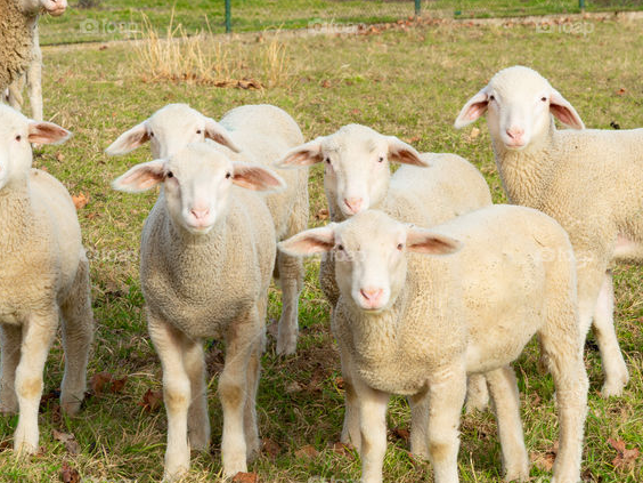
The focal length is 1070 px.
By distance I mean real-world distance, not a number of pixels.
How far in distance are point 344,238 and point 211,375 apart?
7.13 feet

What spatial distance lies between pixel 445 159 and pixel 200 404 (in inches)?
69.1

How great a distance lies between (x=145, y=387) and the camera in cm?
539

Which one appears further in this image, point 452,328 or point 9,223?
point 9,223

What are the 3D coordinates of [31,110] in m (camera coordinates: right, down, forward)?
(-2.71, -1.22, 9.99)

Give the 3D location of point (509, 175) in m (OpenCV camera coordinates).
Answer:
(0.92, -0.32, 5.27)

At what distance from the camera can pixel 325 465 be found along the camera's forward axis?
4.59 metres

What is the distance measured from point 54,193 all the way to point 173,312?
1.27 m

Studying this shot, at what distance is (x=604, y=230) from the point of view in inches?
201

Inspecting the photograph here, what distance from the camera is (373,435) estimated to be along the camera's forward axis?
13.2 ft

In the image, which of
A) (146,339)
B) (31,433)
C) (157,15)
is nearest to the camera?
(31,433)

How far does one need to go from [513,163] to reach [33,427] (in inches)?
101

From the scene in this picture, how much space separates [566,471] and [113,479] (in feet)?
6.13

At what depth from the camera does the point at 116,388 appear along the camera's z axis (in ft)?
17.7

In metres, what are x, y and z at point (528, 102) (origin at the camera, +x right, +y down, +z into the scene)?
(0.98, -0.66, 5.08)

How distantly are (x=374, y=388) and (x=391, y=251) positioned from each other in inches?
24.8

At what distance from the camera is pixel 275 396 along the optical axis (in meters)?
5.37

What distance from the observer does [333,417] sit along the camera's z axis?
16.9 ft

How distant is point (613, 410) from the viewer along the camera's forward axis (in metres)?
5.08

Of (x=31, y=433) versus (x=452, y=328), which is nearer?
(x=452, y=328)

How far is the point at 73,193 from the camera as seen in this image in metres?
8.33

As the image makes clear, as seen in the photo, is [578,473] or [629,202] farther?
[629,202]

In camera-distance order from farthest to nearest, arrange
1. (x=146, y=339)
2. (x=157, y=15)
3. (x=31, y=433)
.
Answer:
(x=157, y=15), (x=146, y=339), (x=31, y=433)
